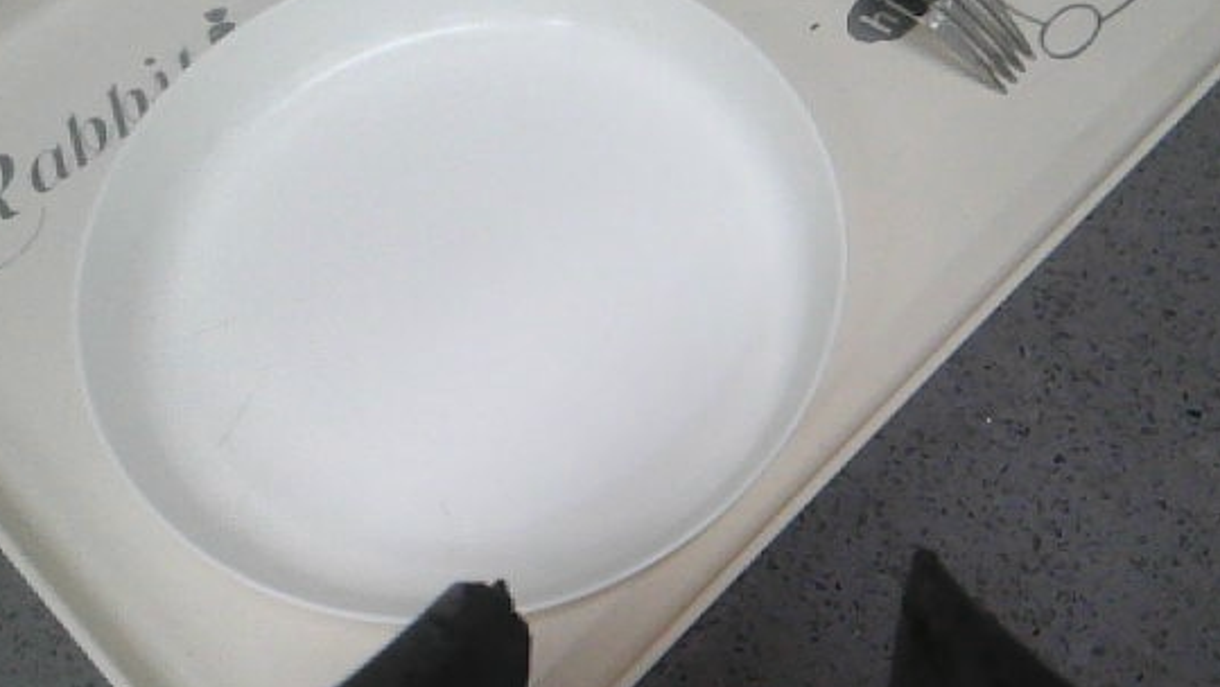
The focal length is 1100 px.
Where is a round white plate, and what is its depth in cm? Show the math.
Position in the image: (464, 267)
Edges: (76, 314), (844, 250)
Span in the image = √((844 − 76)² + (314 − 250)²) = 771 px
Actual span ≈ 18.2 cm
Depth = focal length × actual span ÷ span in the image = 1100 × 18.2 ÷ 771 = 26.0 cm
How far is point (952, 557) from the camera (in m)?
0.258
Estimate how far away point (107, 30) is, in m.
0.320
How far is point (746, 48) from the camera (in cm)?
29.1
